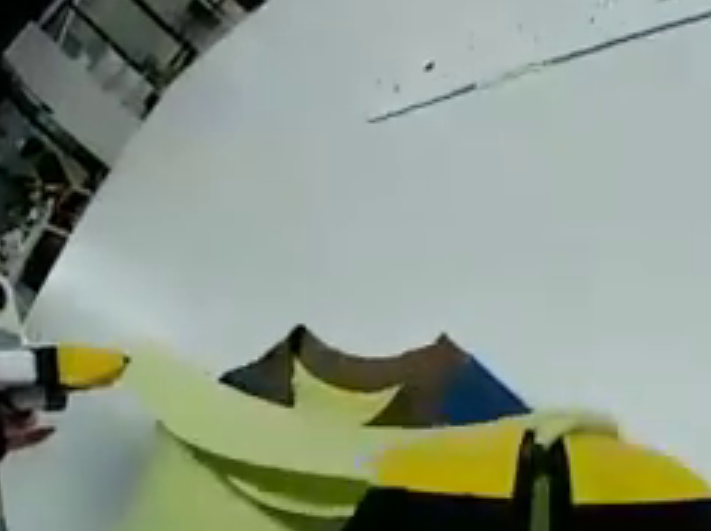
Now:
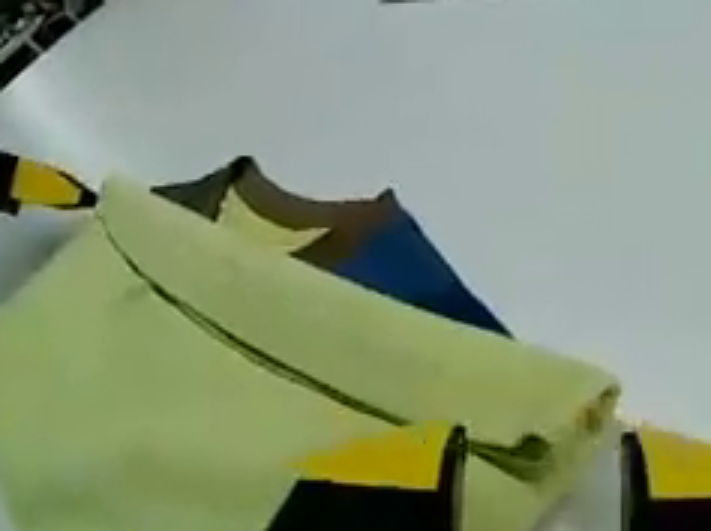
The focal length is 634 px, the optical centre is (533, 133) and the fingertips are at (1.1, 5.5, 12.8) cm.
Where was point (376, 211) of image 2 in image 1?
[439, 358]
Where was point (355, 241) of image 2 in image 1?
[429, 393]
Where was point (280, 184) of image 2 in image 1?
[340, 348]
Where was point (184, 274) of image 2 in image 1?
[278, 462]
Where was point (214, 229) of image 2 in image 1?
[293, 413]
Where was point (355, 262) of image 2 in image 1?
[436, 411]
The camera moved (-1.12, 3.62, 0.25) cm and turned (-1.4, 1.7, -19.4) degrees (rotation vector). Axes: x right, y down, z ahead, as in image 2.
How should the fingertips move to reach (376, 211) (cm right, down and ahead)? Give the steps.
Match in image 1: (439, 358)
Lens distortion: too large to triangulate
Estimated depth ≈ 24.2 cm
Right of the camera ≈ -6.1 cm
Down from the camera ≈ 3.1 cm
Offset = (right, down, depth) - fingertips = (-6.1, 3.1, 24.2) - (1.1, 5.5, 12.8) = (-7.2, -2.4, 11.4) cm
Between the fingers? no
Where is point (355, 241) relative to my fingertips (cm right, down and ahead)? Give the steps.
Match in image 1: (429, 393)
Lens distortion: too large to triangulate
Estimated depth ≈ 23.1 cm
Right of the camera ≈ -6.7 cm
Down from the camera ≈ 4.1 cm
Offset = (right, down, depth) - fingertips = (-6.7, 4.1, 23.1) - (1.1, 5.5, 12.8) = (-7.8, -1.4, 10.3) cm
Between the fingers? no
